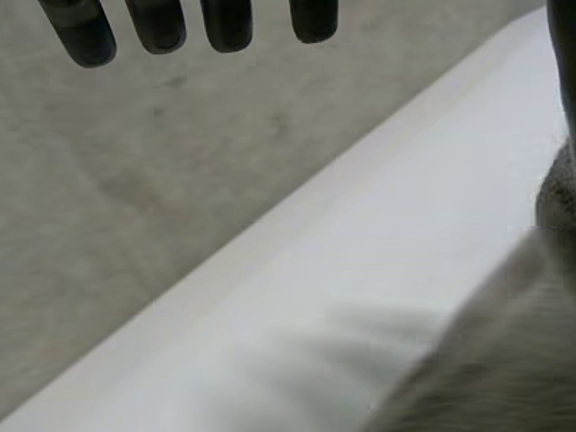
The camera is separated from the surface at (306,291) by 15.3 inches.
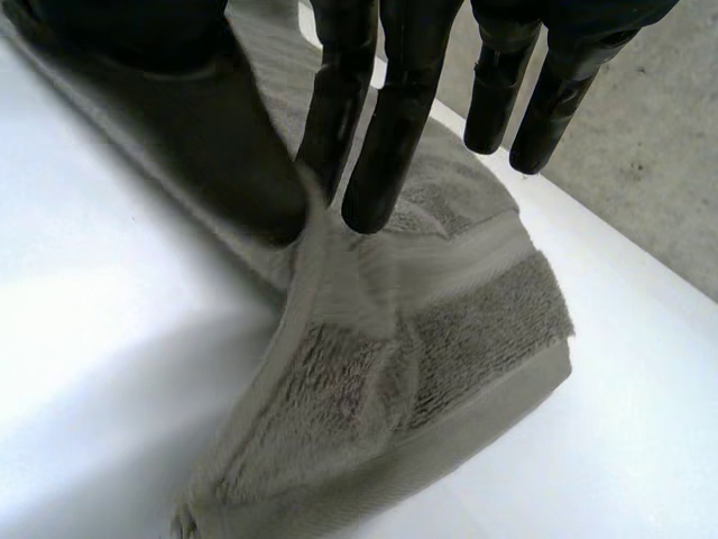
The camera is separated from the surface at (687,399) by 14.6 inches.
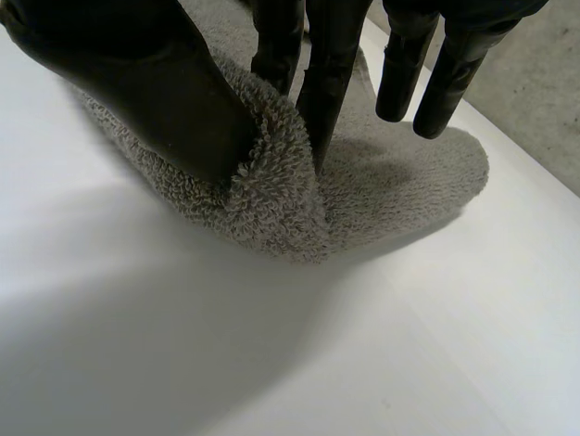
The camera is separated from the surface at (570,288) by 14.5 inches.
